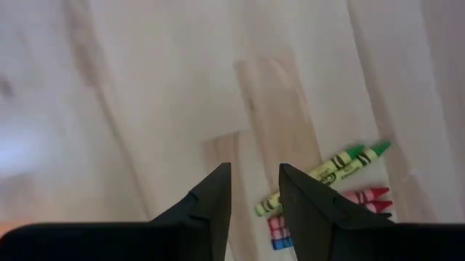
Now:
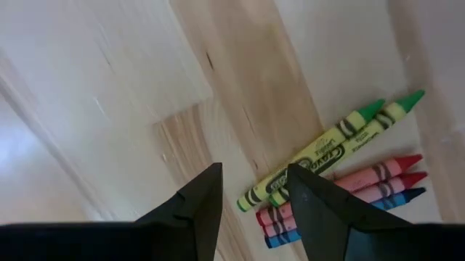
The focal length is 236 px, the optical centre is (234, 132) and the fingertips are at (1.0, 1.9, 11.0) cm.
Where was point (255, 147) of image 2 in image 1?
[273, 168]
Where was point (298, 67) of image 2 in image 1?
[309, 117]
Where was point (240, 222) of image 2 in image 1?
[254, 225]
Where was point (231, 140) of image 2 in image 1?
[257, 161]
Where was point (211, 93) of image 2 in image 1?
[249, 127]
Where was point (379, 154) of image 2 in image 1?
[360, 184]
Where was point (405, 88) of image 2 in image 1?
[377, 140]
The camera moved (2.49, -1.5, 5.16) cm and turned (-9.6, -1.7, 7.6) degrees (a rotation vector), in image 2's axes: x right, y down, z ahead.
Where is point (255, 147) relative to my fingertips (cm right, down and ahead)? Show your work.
In image 1: (273, 168)
Lens distortion: small
With the camera's turn undone = (273, 168) rotated by (9.6, 1.7, -7.6) degrees = (282, 122)
Parallax in x = 282 - 255 = 27 px
Pixels from centre = 282 - 234 = 48 px
Depth = (focal length * move right - pixels from centre * move ahead) / parallax = (236 * 2.49 - 48 * 5.16) / 27 = (587.64 - 247.68) / 27 = 339.96 / 27 = 12.6 cm
Right of the camera = (x - centre x) * depth / focal length = (255 - 234) * 12.6 / 236 = 1.1 cm
Down from the camera = (y - centre y) * depth / focal length = (147 - 132) * 12.6 / 236 = 0.8 cm
Offset = (right, down, depth) - fingertips = (1.1, 0.8, 12.6) - (1.0, 1.9, 11.0) = (0.1, -1.1, 1.6) cm
Between the fingers? no
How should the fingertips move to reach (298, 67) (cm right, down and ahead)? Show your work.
In image 1: (309, 117)
Lens distortion: small
With the camera's turn undone = (309, 117) rotated by (9.6, 1.7, -7.6) degrees = (314, 65)
Parallax in x = 314 - 298 = 16 px
Pixels from centre = 314 - 234 = 80 px
Depth = (focal length * move right - pixels from centre * move ahead) / parallax = (236 * 2.49 - 80 * 5.16) / 16 = (587.64 - 412.8) / 16 = 174.84 / 16 = 10.9 cm
Right of the camera = (x - centre x) * depth / focal length = (298 - 234) * 10.9 / 236 = 3.0 cm
Down from the camera = (y - centre y) * depth / focal length = (67 - 132) * 10.9 / 236 = -3.0 cm
Offset = (right, down, depth) - fingertips = (3.0, -3.0, 10.9) - (1.0, 1.9, 11.0) = (2.0, -4.9, -0.1) cm
Between the fingers? no
